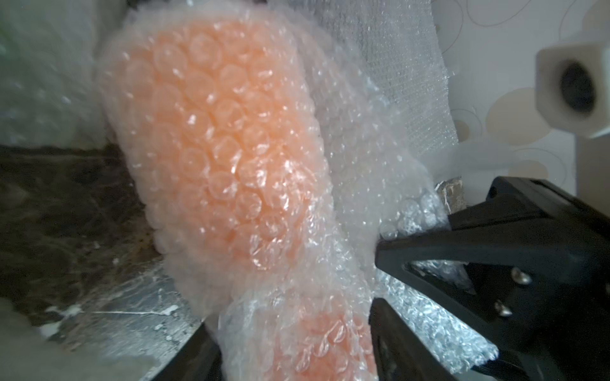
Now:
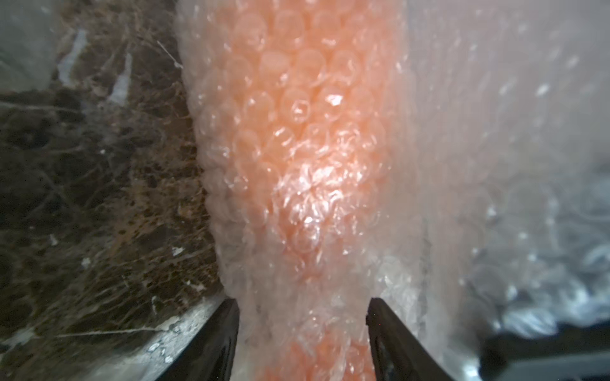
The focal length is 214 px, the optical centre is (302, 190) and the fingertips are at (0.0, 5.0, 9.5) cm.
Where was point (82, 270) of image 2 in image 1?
[113, 266]
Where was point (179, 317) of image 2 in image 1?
[177, 306]
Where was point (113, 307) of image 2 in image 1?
[132, 294]
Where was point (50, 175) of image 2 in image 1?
[97, 201]
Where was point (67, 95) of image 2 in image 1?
[111, 148]
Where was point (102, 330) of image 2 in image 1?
[123, 310]
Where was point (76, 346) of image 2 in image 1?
[106, 320]
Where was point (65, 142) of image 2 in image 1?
[108, 179]
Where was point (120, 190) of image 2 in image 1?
[141, 211]
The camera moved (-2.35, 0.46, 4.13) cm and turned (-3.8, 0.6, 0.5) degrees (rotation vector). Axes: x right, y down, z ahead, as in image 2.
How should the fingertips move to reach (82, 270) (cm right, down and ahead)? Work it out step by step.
In image 1: (113, 266)
Lens distortion: small
With the camera's turn undone = (113, 266) rotated by (3.8, -0.6, -0.5) degrees = (114, 253)
Shift in x = 114 - 82 = 32 px
Pixels from centre = 114 - 302 = -188 px
Depth = (focal length * move right - pixels from centre * move ahead) / shift = (214 * (-2.35) - (-188) * 4.13) / 32 = (-502.9 - (-776.44)) / 32 = 273.54 / 32 = 8.5 cm
Right of the camera ~ -8.8 cm
Down from the camera ~ 3.0 cm
Offset = (right, down, depth) - fingertips = (-8.8, 3.0, 8.5) - (0.0, 5.0, 9.5) = (-8.8, -2.0, -1.0) cm
Would closing now pinch that exact spot? no
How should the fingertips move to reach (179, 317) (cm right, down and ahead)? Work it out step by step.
In image 1: (177, 306)
Lens distortion: small
With the camera's turn undone = (177, 306) rotated by (3.8, -0.6, -0.5) degrees = (179, 290)
Shift in y = 290 - 317 = -27 px
Pixels from centre = 290 - 190 = 100 px
Depth = (focal length * move down - pixels from centre * move ahead) / shift = (214 * 0.46 - 100 * 4.13) / (-27) = (98.44 - 413) / (-27) = -314.56 / (-27) = 11.7 cm
Right of the camera ~ -6.7 cm
Down from the camera ~ 6.6 cm
Offset = (right, down, depth) - fingertips = (-6.7, 6.6, 11.7) - (0.0, 5.0, 9.5) = (-6.7, 1.6, 2.2) cm
Would closing now pinch that exact spot? no
